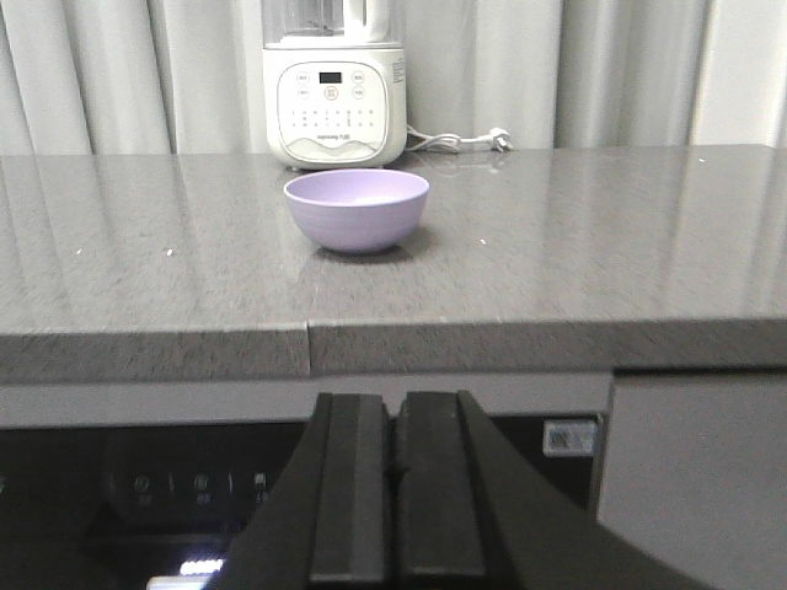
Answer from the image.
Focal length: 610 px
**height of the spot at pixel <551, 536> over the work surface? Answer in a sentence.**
It's 14.4 cm up.

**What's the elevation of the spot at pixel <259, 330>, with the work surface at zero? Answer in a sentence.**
It's 0.0 cm up.

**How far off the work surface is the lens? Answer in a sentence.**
The camera is at 20.0 cm.

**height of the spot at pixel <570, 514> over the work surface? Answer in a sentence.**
It's 14.2 cm up.

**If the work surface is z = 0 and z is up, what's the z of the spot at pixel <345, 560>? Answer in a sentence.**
Its height is 14.1 cm.

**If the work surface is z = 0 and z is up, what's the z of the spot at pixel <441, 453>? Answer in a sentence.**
It's 13.6 cm up.

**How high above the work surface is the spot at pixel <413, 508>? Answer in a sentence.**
Its height is 13.8 cm.

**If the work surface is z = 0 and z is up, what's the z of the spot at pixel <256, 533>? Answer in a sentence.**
Its height is 14.1 cm.

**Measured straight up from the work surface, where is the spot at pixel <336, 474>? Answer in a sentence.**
It's 13.7 cm up.

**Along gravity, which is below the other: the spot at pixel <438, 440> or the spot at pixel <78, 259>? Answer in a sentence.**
The spot at pixel <78, 259> is lower.

